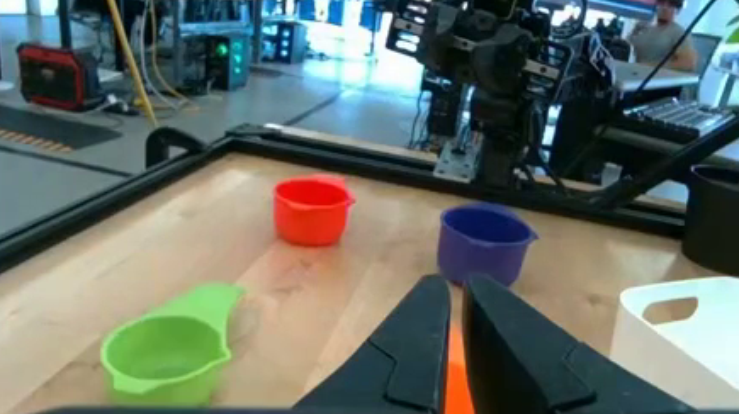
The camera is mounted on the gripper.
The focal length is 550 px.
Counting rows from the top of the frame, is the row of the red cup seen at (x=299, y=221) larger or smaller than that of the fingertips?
Smaller.
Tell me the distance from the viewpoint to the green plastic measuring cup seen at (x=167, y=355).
About 34 cm.
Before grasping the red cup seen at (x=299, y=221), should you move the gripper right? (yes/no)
No.
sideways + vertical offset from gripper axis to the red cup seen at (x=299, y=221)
11 cm left, then 13 cm down.
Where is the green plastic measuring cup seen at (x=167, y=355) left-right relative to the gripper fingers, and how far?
16 cm left.
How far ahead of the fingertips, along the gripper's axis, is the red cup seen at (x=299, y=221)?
About 38 cm.
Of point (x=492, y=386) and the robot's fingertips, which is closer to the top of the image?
The robot's fingertips.
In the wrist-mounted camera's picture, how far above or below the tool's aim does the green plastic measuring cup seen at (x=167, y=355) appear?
14 cm down.
